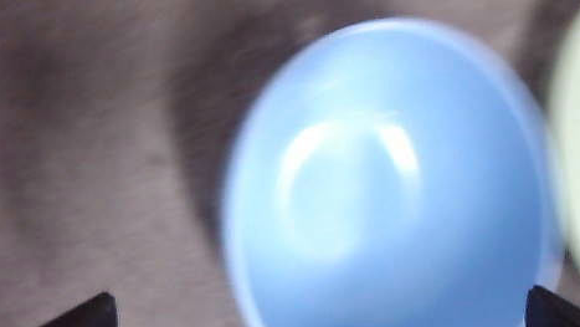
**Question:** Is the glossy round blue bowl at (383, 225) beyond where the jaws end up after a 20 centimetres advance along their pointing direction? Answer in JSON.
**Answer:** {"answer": false}

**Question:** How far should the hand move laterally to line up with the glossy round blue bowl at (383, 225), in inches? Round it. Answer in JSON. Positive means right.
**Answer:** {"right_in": 1}

